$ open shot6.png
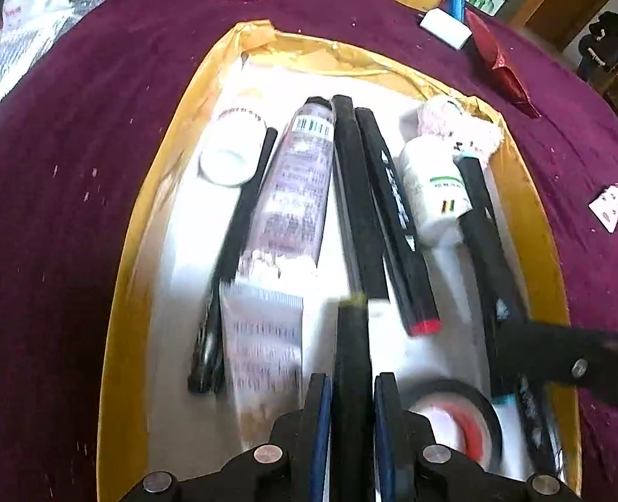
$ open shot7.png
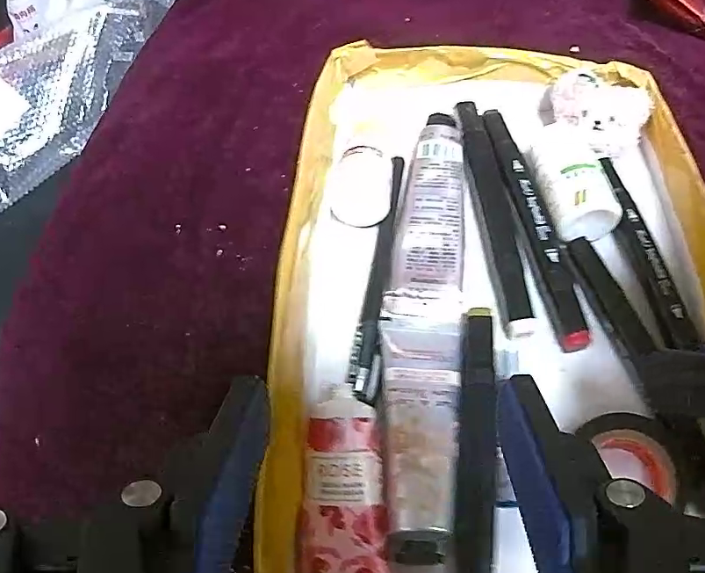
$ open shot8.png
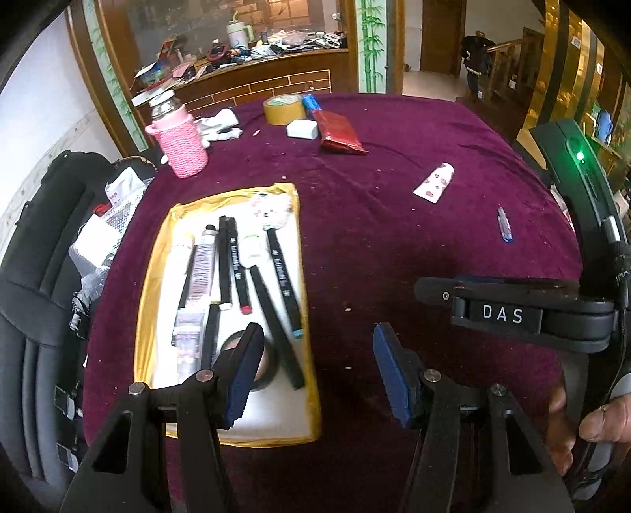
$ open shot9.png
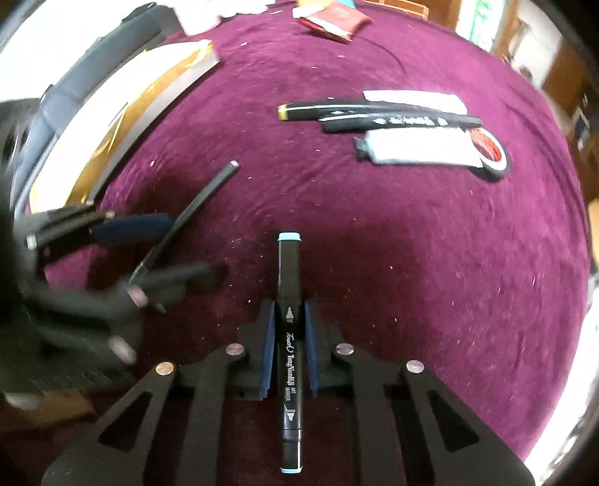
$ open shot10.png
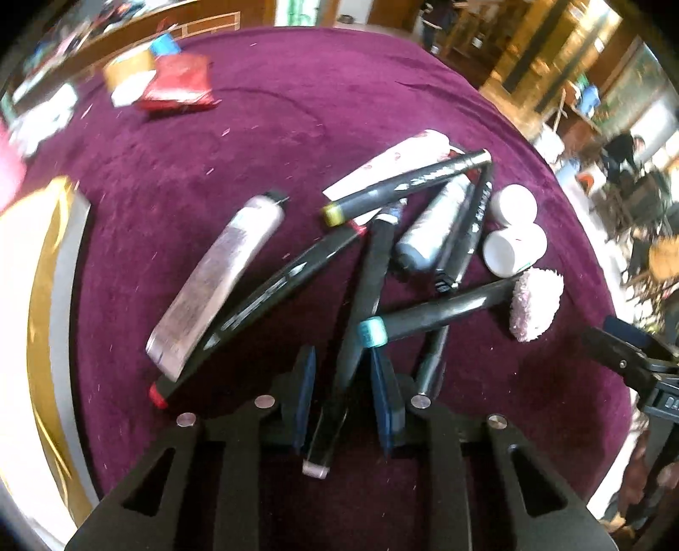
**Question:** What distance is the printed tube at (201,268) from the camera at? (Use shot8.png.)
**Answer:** Approximately 0.278 meters

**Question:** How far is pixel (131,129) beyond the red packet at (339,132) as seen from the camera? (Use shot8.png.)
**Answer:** Approximately 0.625 meters

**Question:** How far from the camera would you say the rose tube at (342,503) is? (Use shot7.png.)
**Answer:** Approximately 0.184 meters

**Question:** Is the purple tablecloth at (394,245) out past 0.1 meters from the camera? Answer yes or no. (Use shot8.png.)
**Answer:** Yes

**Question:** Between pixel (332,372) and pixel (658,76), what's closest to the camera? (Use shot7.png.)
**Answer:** Pixel (332,372)

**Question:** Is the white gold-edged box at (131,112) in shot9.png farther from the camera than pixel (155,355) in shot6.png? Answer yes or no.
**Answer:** Yes

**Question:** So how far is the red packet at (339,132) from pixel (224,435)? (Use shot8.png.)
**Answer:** Approximately 0.480 meters

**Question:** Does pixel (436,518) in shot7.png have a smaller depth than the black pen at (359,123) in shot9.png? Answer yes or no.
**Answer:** No

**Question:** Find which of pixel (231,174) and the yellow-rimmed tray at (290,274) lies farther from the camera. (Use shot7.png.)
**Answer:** Pixel (231,174)

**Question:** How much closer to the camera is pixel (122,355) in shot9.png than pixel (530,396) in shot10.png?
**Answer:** 0.068 meters

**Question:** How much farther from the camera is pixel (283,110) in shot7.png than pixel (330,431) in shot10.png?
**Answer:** 0.212 meters

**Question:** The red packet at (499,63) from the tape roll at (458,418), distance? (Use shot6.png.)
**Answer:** Approximately 0.351 meters

